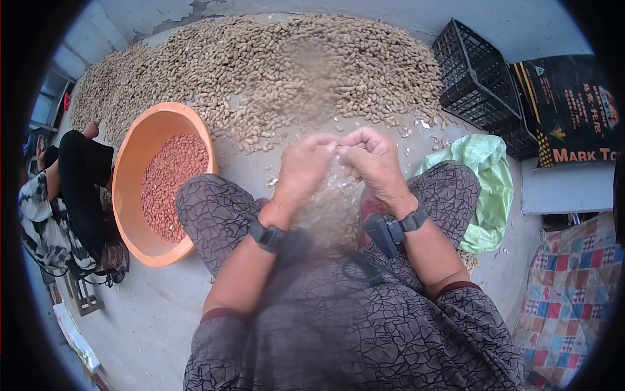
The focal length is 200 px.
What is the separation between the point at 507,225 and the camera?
2.339 ft

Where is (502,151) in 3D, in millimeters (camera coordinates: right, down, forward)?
(591, -158, 456)

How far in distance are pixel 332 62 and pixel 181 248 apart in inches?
29.14

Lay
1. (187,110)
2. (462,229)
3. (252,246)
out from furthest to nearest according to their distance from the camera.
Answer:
(187,110)
(462,229)
(252,246)

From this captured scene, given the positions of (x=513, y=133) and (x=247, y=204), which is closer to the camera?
(x=247, y=204)

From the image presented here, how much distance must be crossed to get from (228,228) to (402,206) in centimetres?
25.0

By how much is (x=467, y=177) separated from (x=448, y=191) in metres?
0.046

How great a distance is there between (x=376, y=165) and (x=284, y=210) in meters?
0.128

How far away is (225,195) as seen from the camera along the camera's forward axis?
275 millimetres

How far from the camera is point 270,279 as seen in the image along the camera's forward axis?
275 mm

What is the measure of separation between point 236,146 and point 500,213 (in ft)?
3.204

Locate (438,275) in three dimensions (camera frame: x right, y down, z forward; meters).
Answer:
(0.189, 0.129, 0.279)

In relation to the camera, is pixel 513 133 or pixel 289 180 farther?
pixel 513 133

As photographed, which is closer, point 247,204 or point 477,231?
point 247,204

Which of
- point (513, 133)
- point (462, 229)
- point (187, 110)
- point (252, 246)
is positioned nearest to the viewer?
point (252, 246)

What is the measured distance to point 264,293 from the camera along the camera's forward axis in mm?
273

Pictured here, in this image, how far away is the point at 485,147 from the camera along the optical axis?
46.6 centimetres

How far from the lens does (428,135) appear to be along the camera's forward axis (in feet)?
2.318

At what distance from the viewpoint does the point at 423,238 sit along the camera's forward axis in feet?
0.899

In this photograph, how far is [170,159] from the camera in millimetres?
565

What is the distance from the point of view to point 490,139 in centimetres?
46.6

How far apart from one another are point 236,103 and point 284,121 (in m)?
0.223

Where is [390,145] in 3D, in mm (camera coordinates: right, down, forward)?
(89, -72, 255)
